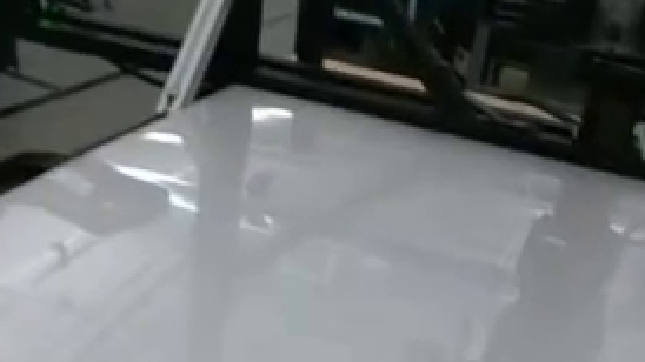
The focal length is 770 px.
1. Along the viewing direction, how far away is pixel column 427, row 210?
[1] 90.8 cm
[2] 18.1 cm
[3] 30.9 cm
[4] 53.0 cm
[4] 53.0 cm
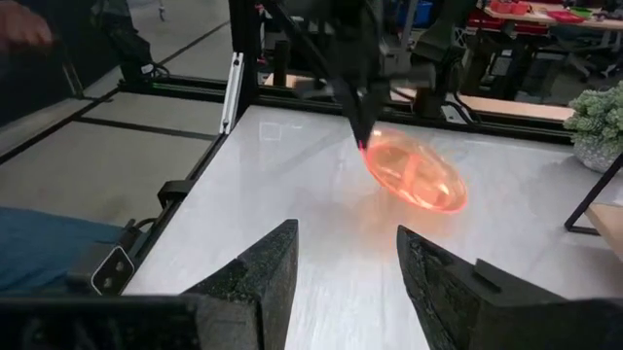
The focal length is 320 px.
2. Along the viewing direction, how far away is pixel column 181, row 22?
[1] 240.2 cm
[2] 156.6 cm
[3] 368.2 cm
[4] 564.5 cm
[3] 368.2 cm
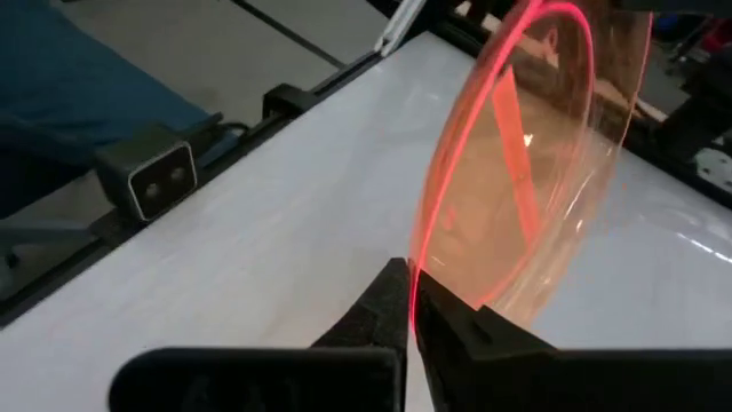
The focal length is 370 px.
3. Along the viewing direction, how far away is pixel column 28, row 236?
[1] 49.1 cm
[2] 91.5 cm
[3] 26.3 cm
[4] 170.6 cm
[2] 91.5 cm
